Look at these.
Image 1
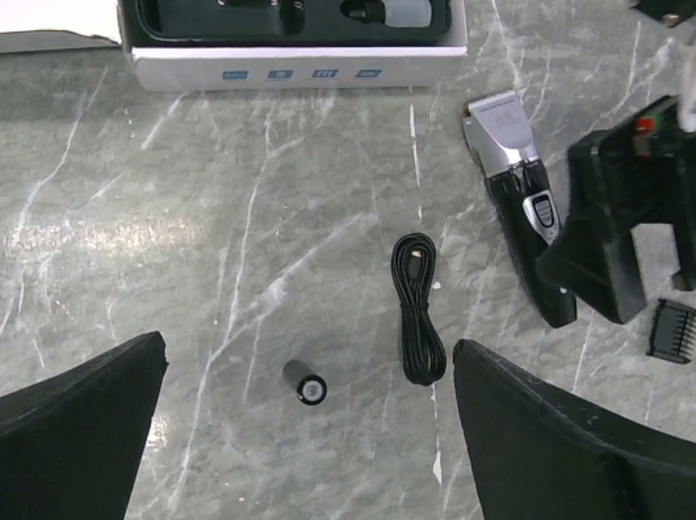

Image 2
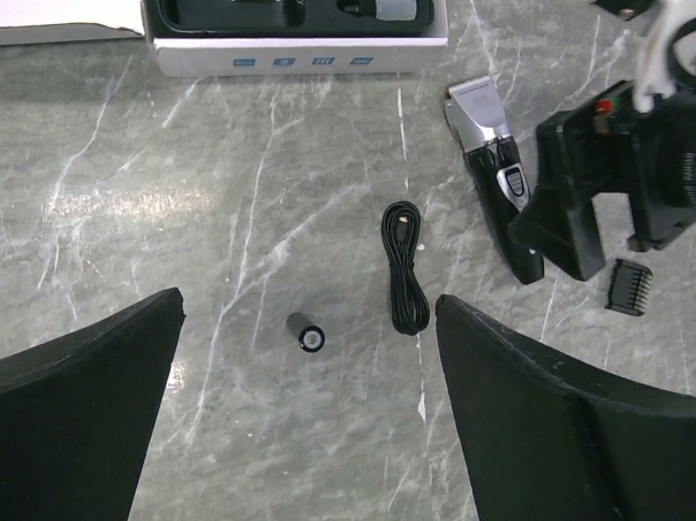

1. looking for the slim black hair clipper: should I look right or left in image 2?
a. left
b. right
b
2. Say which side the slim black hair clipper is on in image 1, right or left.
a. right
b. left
a
